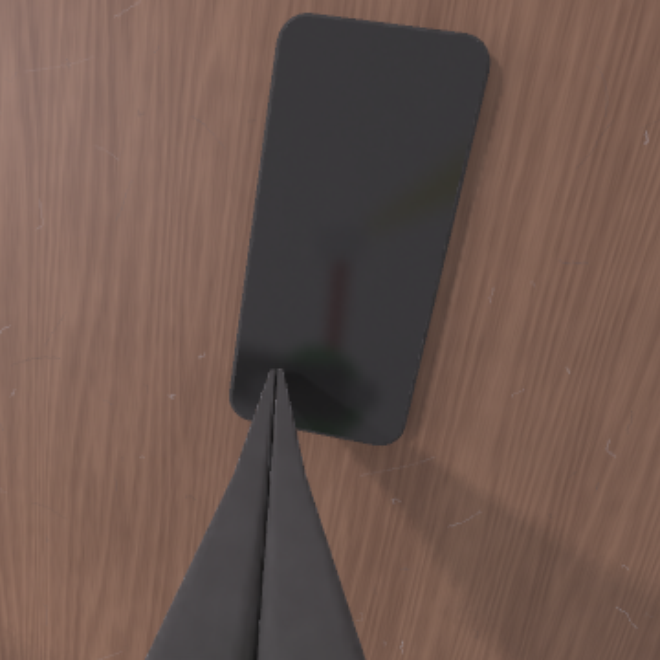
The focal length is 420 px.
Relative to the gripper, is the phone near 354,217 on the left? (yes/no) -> no
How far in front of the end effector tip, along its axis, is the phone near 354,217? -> 1.0in
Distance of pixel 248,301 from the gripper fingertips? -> 1.3in
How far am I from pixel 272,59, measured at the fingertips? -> 4.9in
